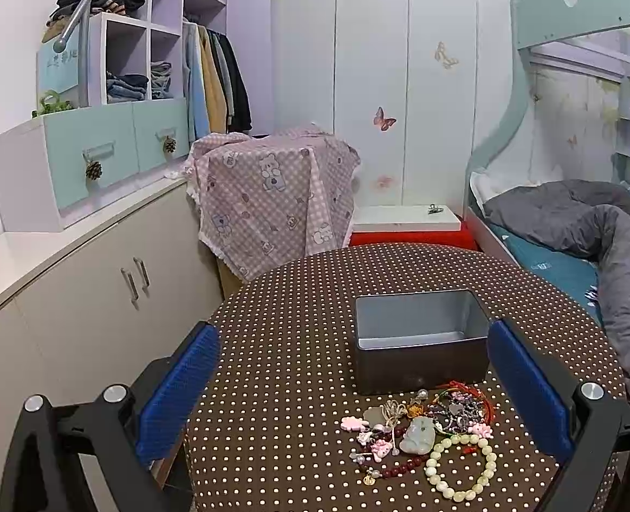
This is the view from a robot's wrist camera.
**Question:** Depth reading at pixel (395, 489)? Round it.
**Answer:** 22 cm.

**Question:** Figure out whether pixel (235, 278) or pixel (411, 511) is nearer the camera.
**Answer:** Pixel (411, 511).

**Question:** Depth estimate for pixel (271, 195), please. Round it.
**Answer:** 116 cm.

